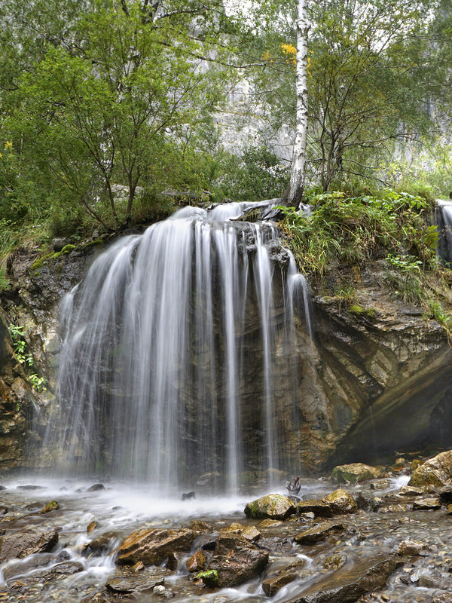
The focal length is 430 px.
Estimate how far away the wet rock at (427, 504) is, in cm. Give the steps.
Edge pixels: (412, 504), (441, 503)
Physical span ≈ 33.7 cm
Span in pixels = √((441 − 412)² + (504 − 503)²) = 29 px
Depth = focal length × physical span / span in pixels = 430 × 33.7 / 29 = 499.7 cm
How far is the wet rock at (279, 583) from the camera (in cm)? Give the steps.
Edge pixels: (262, 589), (297, 576)
Physical span ≈ 31.9 cm
Span in pixels = √((297 − 262)² + (589 − 576)²) = 37 px
Depth = focal length × physical span / span in pixels = 430 × 31.9 / 37 = 370.7 cm
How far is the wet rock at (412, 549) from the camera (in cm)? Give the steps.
Edge pixels: (396, 547), (429, 552)
Physical span ≈ 30.7 cm
Span in pixels = √((429 − 396)² + (552 − 547)²) = 33 px
Depth = focal length × physical span / span in pixels = 430 × 30.7 / 33 = 400.0 cm
